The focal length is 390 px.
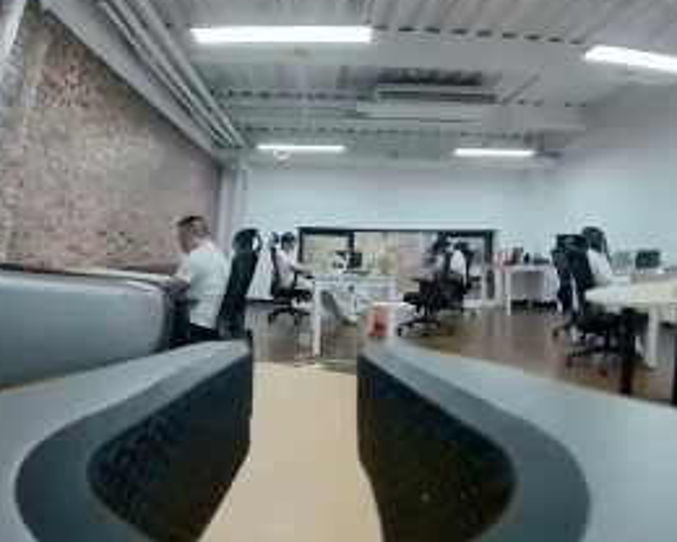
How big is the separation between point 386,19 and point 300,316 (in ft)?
11.740

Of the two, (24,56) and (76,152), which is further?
(76,152)

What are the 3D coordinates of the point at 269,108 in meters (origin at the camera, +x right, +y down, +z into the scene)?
(-0.795, -1.835, 4.179)

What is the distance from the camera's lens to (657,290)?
1887mm

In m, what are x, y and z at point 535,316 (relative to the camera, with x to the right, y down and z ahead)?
(2.433, 0.652, 4.834)

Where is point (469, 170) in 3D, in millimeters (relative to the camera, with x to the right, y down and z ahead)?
(1677, -1202, 4748)

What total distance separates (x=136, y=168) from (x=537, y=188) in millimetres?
4800

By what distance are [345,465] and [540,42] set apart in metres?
3.608

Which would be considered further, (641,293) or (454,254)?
(454,254)

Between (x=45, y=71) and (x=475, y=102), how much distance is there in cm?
371.0

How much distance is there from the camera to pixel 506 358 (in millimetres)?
3350

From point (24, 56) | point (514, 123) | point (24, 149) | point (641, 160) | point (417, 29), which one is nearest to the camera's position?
point (24, 56)

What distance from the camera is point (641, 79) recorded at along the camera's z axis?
2.921m

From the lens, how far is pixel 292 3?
7.510ft

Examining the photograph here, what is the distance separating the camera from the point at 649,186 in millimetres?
3460

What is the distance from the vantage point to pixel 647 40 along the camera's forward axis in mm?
2669

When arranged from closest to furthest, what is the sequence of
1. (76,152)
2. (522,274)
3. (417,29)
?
(76,152)
(417,29)
(522,274)

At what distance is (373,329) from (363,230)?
1.171 m

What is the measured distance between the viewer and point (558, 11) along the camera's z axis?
2.397m

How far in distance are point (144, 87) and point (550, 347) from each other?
4.317 meters

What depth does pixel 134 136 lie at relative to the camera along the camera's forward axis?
293.8 centimetres

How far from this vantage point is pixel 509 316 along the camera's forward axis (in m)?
4.957

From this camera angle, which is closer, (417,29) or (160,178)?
(417,29)
